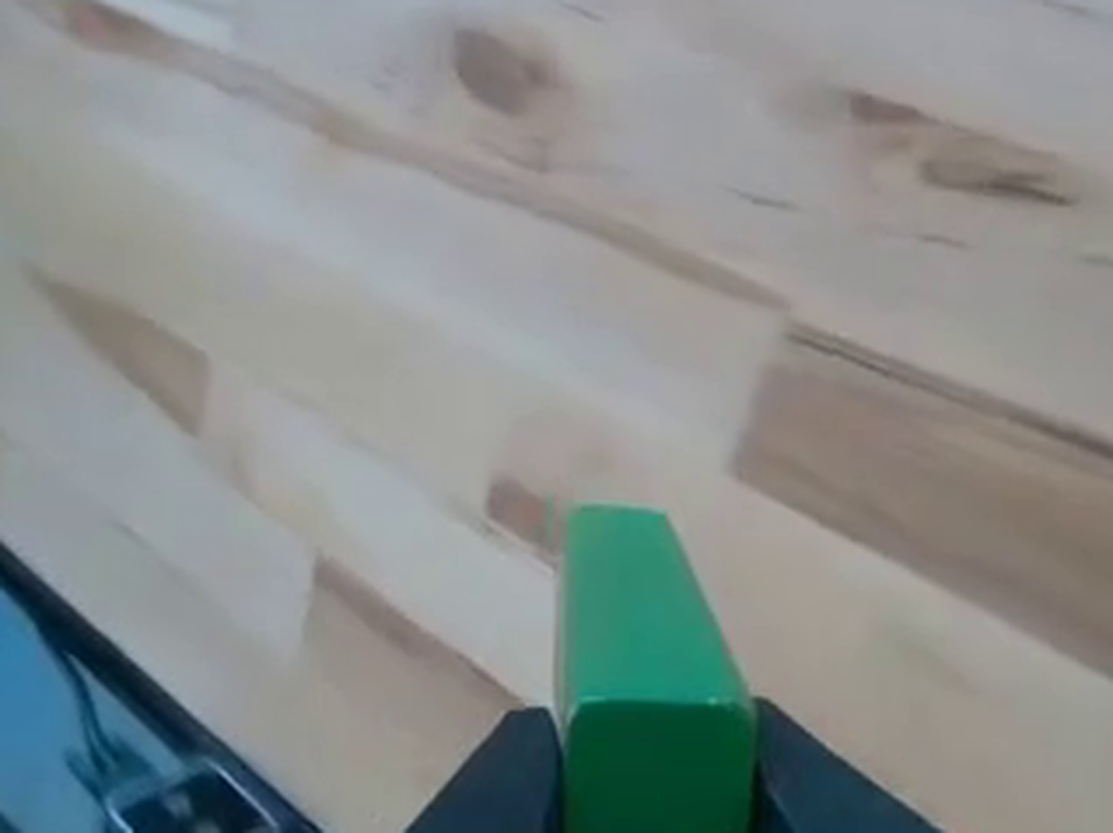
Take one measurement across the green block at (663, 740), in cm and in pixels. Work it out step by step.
True span ≈ 1.5 cm
Edges: (561, 740), (754, 740)
Span in pixels = 754 - 561 = 193 px
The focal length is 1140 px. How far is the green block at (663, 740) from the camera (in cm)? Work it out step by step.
Distance = focal length · true span / span in pixels = 1140 · 1.5 / 193 = 8.9 cm
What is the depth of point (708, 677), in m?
0.09
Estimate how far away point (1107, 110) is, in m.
0.21
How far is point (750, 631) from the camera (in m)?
0.28
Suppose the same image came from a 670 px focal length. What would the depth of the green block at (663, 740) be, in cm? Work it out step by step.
Distance = focal length · true span / span in pixels = 670 · 1.5 / 193 = 5.2 cm
